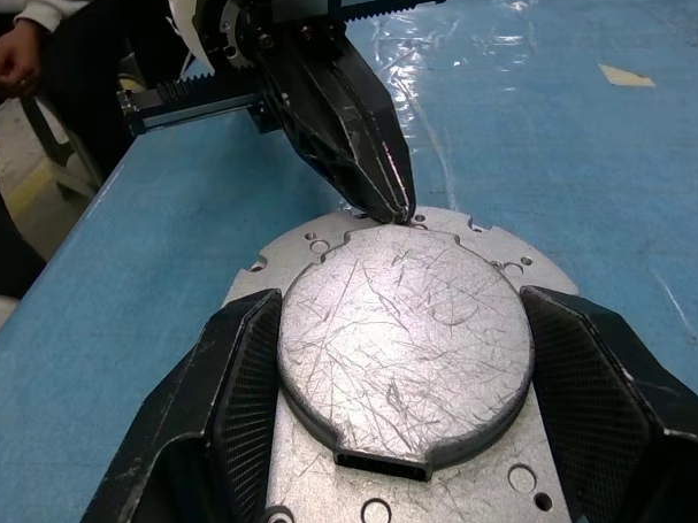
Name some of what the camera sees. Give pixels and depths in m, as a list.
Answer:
- lid [403,338]: 0.088 m

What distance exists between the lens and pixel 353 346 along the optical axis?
0.087 metres

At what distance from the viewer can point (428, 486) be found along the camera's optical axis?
7.3 cm

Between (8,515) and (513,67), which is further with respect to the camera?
(513,67)

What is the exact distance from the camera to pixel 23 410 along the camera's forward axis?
141 mm

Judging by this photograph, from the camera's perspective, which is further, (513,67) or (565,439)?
(513,67)

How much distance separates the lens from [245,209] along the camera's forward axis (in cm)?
19.7

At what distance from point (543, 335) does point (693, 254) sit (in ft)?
0.385

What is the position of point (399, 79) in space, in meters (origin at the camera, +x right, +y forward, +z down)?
(0.030, 0.267, -0.107)

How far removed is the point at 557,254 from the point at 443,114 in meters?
0.106

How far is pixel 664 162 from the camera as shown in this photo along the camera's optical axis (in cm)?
20.2

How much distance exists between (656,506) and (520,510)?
0.72 inches

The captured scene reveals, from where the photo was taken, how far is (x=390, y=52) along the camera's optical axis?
0.963ft

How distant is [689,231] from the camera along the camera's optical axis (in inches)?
6.81

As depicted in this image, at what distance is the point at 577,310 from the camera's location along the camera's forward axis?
82 millimetres

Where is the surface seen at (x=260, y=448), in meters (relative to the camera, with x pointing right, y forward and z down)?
(-0.015, 0.075, 0.031)

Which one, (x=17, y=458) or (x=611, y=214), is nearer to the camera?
(x=17, y=458)
